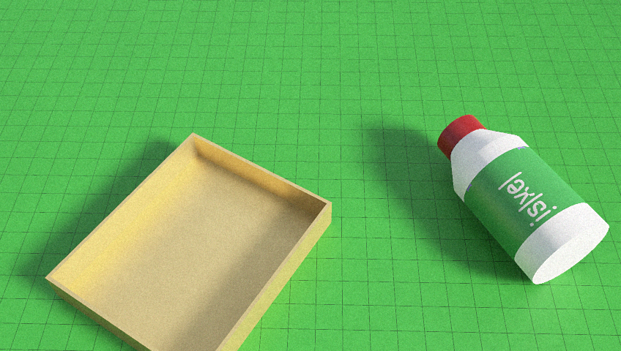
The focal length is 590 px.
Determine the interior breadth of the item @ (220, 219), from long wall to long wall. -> 10.2 centimeters
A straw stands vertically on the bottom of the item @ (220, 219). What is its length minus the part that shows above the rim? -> 1.9 centimeters
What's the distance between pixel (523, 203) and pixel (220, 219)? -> 17.9 centimeters
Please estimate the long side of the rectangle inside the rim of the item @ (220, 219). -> 12.2 centimeters
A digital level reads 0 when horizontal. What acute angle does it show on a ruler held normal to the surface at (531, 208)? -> 58°
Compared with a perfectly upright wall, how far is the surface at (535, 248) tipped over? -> 28°
